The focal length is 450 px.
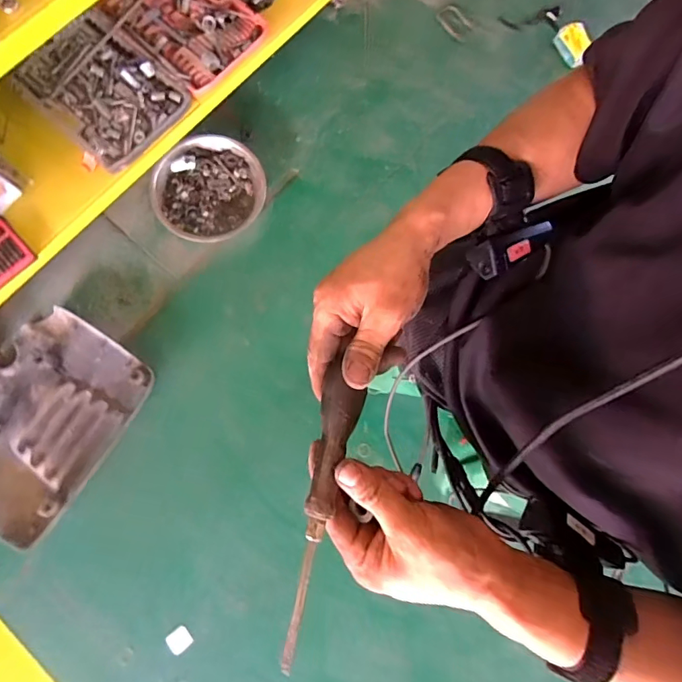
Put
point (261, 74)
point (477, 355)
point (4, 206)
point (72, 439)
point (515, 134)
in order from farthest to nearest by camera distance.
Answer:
point (261, 74) → point (72, 439) → point (4, 206) → point (477, 355) → point (515, 134)

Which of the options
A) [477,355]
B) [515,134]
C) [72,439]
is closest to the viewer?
[515,134]

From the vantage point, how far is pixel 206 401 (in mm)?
1325

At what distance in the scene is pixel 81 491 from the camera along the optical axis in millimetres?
1240

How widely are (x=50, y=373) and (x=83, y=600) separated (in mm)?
604

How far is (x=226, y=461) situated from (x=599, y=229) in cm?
116.8

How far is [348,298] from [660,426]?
0.190 metres

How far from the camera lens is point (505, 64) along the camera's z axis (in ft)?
5.281

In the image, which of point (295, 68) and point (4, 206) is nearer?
point (4, 206)

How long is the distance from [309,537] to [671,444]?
0.710 feet

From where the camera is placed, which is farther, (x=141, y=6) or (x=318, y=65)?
(x=318, y=65)

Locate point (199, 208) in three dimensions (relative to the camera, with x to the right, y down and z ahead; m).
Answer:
(-0.451, -0.420, 1.353)

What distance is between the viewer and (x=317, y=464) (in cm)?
32.8

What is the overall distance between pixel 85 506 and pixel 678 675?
1.319 meters

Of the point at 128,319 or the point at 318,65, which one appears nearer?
the point at 128,319

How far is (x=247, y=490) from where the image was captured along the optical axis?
50.39 inches

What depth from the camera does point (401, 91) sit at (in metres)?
1.566

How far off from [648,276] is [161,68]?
4.331 ft

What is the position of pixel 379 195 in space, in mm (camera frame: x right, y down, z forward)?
(123, -502, 1505)

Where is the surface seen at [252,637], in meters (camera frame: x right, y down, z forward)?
(-0.239, 0.758, 1.266)

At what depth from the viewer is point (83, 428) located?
49.37 inches

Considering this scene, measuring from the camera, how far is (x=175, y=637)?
125.4cm

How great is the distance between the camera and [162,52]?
1.141m
